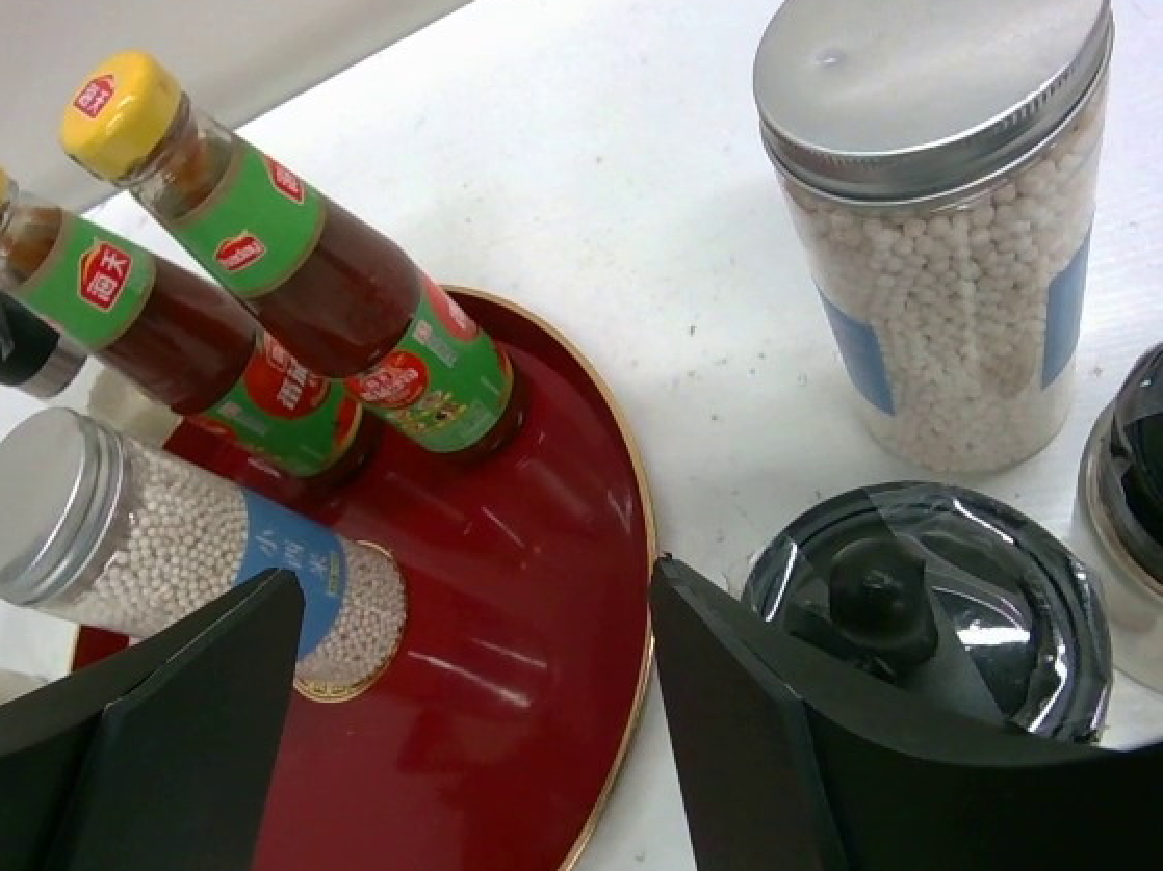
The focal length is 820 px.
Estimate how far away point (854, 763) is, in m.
0.064
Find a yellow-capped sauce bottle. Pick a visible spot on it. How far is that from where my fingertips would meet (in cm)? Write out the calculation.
Where the fingertips would meet: pixel (473, 583), depth ≈ 14.9 cm
Yellow-capped sauce bottle: pixel (327, 283), depth ≈ 25.1 cm
Forward = object depth − fingertip depth = 25.1 − 14.9 = 10.2 cm
Right of the fingertips ≈ -4.8 cm
Down from the fingertips ≈ -7.9 cm
Straight-line distance = √(forward² + right² + down²) = √(10.2² + (-4.8)² + (-7.9)²) = 13.8 cm
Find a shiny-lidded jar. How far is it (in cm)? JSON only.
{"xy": [928, 104], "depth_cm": 13.8}
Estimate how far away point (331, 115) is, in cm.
51.1
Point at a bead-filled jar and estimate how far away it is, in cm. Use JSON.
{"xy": [88, 526], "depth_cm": 21.9}
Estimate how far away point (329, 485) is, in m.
0.381
